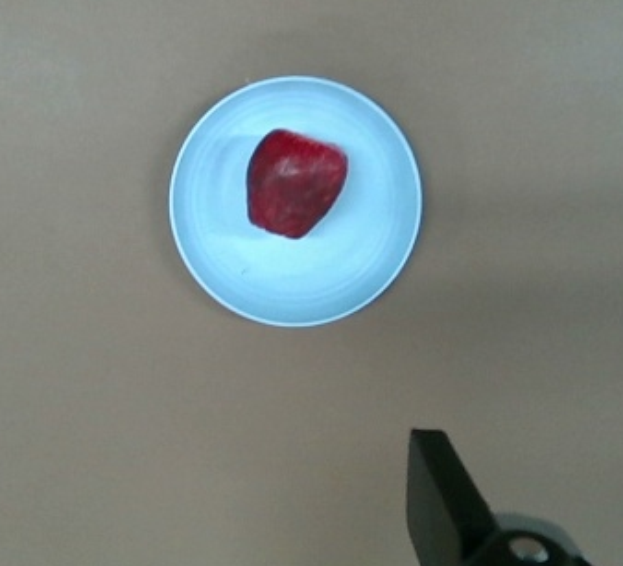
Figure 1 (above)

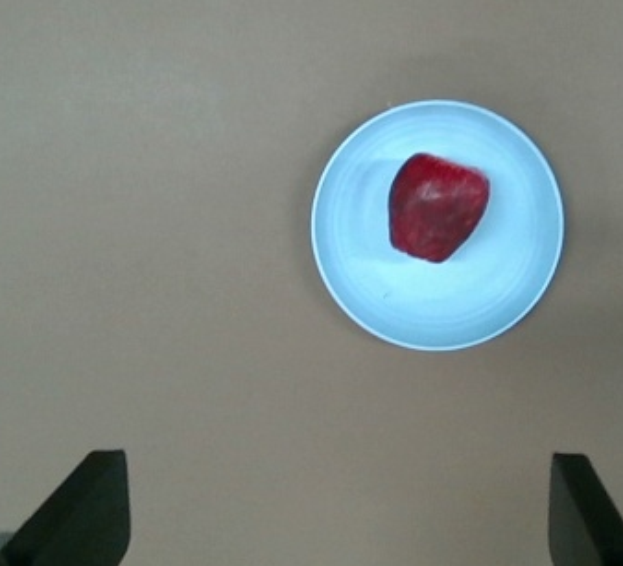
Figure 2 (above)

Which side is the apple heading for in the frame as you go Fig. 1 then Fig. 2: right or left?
Right.
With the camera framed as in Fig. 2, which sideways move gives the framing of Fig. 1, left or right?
Right.
